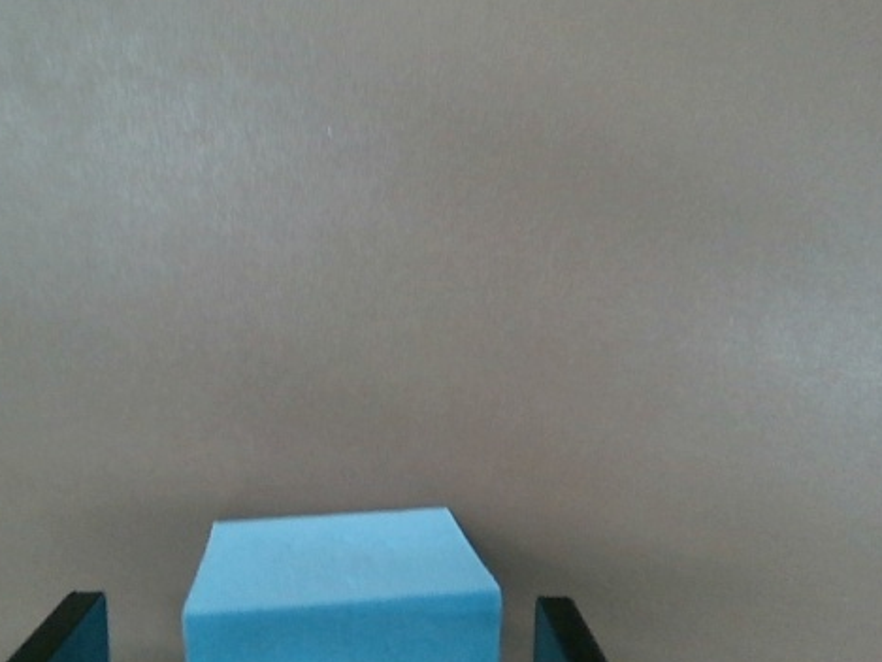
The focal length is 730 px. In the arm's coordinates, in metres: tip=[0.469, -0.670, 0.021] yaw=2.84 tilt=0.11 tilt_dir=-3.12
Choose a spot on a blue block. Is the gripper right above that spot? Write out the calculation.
Blue block: pixel (336, 647)
Where the gripper would land: (323, 610)
Offset right in the picture: about 0.002 m
Offset up in the picture: about 0.005 m (measured parallel to the ground, though from here the point appears below the landing spot)
Picture right, in the arm's axes = (cos(yaw), sin(yaw)) = (cos(2.84), sin(2.84)) = (-0.955, 0.297)
Picture up, in the arm's axes = (-sin(yaw), cos(yaw)) = (-0.297, -0.955)
Move = offset right * picture right + offset up * picture up = 0.002 * (-0.955, 0.297) + 0.005 * (-0.297, -0.955) = (-0.003, -0.004) m
New position = tip + move = (0.469, -0.670) + (-0.003, -0.004) = (0.466, -0.674) m
Distance to move = sqrt((-0.003)^2 + (-0.004)^2) = 0.005 m
Lined up (within 0.02 m)? 0.005 < 0.02, so yes
